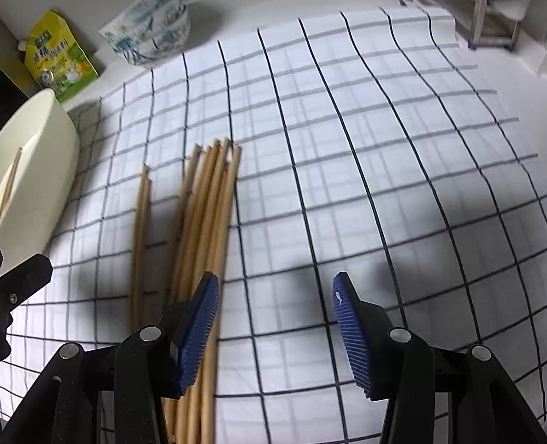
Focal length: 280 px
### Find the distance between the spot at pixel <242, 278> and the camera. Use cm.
approximately 18.8 centimeters

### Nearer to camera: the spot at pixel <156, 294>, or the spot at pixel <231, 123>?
the spot at pixel <156, 294>

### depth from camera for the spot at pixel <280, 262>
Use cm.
approximately 18.6 centimeters

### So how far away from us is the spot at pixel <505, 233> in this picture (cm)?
approximately 15.0 centimeters

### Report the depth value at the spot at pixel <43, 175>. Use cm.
approximately 21.6 centimeters

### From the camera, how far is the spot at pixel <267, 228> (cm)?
approximately 19.7 centimeters

